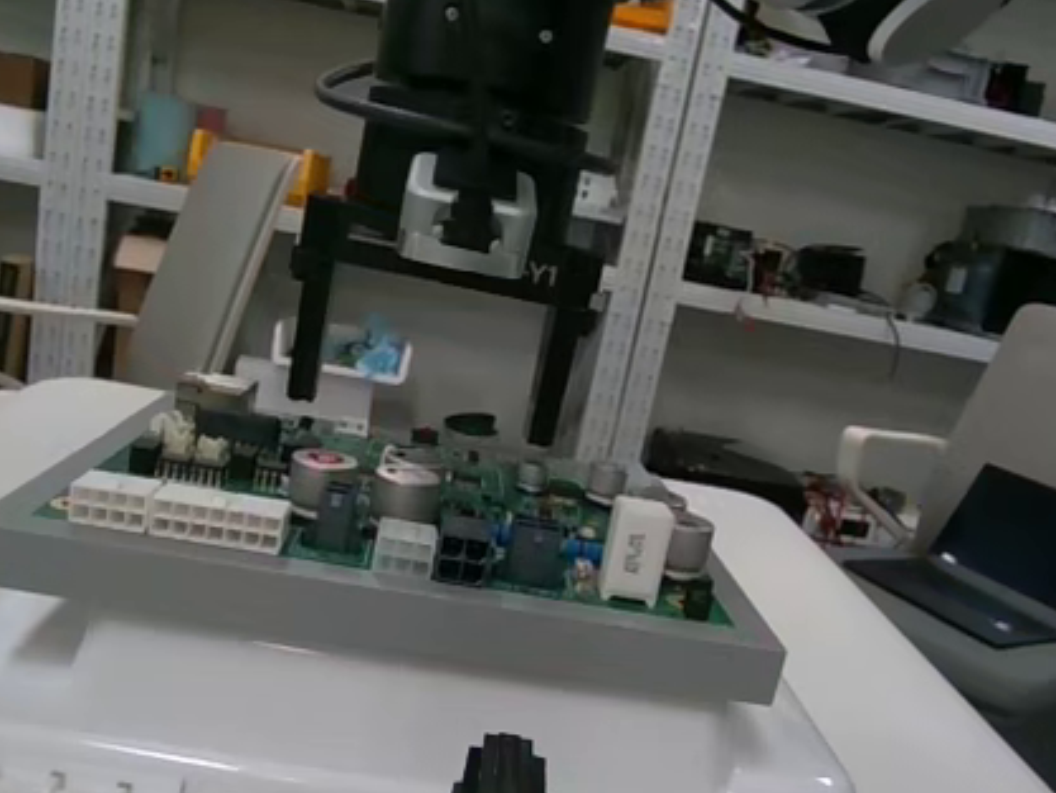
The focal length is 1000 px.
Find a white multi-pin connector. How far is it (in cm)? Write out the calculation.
Pixel: (102, 500)
Edges: (69, 493), (146, 506)
Size in the image = √((146 - 69)² + (506 - 493)²) = 78 px
Actual size ≈ 1.9 cm
Distance = focal length × actual size / size in the image = 1000 × 1.9 / 78 = 24.4 cm
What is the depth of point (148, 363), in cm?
131.7
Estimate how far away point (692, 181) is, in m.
2.63
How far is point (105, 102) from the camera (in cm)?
239.4
